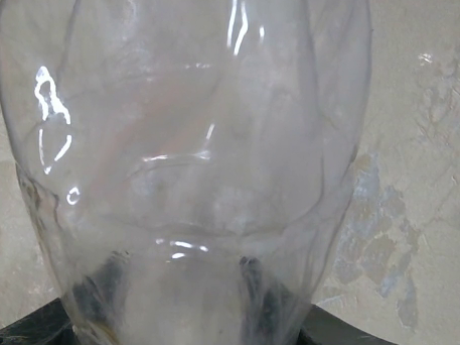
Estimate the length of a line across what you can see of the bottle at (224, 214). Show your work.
Physical size ≈ 19.0 cm
Edge pixels: (30, 214), (342, 214)
Size in the image = 342 − 30 = 312 px
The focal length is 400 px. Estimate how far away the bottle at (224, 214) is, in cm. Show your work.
Distance from the camera = focal length × physical size / size in the image = 400 × 19.0 / 312 = 24.4 cm
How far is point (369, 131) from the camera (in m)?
0.243
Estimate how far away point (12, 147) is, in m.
0.234
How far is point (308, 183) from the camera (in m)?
0.234
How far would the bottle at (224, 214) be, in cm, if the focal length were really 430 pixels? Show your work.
Distance from the camera = focal length × physical size / size in the image = 430 × 19.0 / 312 = 26.2 cm
